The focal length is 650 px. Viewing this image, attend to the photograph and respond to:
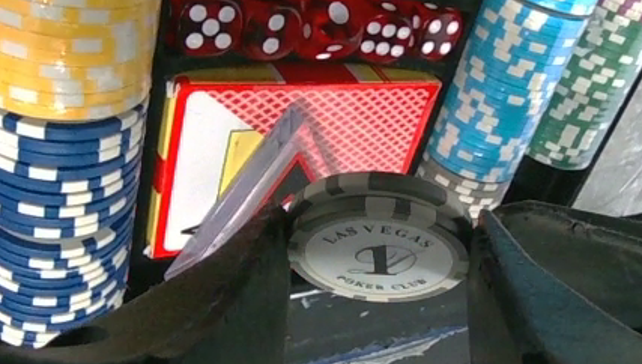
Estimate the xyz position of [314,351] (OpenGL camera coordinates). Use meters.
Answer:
(-0.002, -0.088, -0.348)

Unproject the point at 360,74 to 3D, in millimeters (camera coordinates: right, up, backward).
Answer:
(13, 35, -208)

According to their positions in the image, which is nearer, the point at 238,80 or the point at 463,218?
the point at 463,218

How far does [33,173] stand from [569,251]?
0.129 m

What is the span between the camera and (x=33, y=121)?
14.9 cm

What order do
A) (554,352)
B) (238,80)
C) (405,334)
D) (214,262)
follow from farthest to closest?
(405,334)
(238,80)
(214,262)
(554,352)

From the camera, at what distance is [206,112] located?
18.8cm

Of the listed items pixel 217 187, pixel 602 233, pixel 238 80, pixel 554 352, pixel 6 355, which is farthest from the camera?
pixel 217 187

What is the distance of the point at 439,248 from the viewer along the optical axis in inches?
5.34

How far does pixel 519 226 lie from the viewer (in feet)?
0.520

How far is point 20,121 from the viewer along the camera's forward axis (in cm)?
14.9

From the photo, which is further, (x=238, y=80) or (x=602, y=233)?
(x=238, y=80)

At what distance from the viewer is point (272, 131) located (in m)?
0.201

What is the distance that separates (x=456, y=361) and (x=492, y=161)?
0.233m

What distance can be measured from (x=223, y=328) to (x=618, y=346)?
0.051 meters

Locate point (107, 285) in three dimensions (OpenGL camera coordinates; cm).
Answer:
(-5.8, -2.8, -19.3)

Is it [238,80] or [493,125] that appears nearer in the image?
[238,80]

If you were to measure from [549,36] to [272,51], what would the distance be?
3.51 inches

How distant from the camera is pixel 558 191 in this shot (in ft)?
0.975

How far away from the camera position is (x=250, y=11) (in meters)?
0.174

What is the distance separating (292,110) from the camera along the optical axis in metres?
0.198

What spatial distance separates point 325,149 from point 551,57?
81mm

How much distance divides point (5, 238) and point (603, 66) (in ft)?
0.650
